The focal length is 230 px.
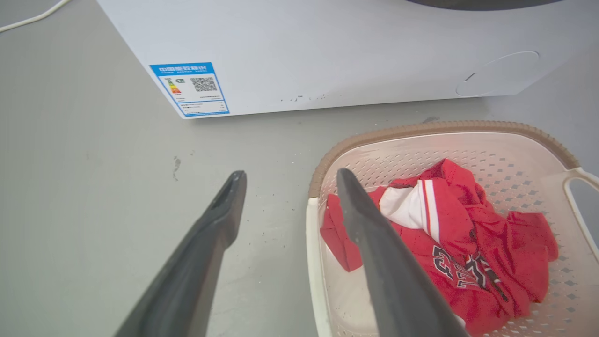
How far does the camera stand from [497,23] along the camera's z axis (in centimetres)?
25.9

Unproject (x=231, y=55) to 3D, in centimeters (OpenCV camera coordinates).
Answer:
(-7.6, -12.2, 25.8)

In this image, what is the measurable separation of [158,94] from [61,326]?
37.3 centimetres

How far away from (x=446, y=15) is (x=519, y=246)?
27.6 cm

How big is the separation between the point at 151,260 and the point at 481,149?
45.9 cm

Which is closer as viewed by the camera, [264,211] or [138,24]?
[138,24]

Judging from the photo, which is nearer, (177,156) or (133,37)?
(133,37)

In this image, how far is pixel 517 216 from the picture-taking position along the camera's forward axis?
0.274 meters

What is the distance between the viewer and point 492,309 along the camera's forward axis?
23.9 centimetres

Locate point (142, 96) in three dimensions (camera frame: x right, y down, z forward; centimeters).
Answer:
(-28.5, -12.1, 40.8)

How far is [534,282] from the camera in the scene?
0.229 metres

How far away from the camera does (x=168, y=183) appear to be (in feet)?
1.167

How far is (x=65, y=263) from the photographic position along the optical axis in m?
0.308

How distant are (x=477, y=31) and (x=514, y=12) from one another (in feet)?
0.131

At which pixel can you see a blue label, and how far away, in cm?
(190, 88), 29.6 cm

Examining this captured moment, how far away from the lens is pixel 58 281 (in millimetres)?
299

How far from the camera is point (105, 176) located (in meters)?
0.355

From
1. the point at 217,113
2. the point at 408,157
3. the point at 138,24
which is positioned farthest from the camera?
the point at 217,113
